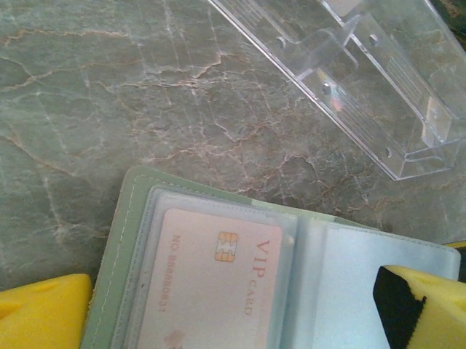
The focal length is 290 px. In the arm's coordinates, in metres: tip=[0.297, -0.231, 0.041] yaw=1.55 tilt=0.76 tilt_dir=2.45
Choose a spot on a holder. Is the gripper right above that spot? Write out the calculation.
Holder: at (124, 240)
Spot straight below the gripper: (213, 273)
Offset right in the image ≈ -0.030 m
Offset up in the image ≈ 0.013 m
Image right, in the arm's axes = (cos(yaw), sin(yaw)) = (cos(1.55), sin(1.55)) = (0.021, 1.000)
Image up, in the arm's axes = (-sin(yaw), cos(yaw)) = (-1.000, 0.021)
Move = offset right × image right + offset up × image up = -0.030 × (0.021, 1.000) + 0.013 × (-1.000, 0.021) = (-0.014, -0.030) m
Goal = tip + move = (0.297, -0.231) + (-0.014, -0.030) = (0.283, -0.261) m
Length of the move = √((-0.014)² + (-0.030)²) = 0.033 m
Lined up (within 0.02 m)? 0.033 ≥ 0.02, so no
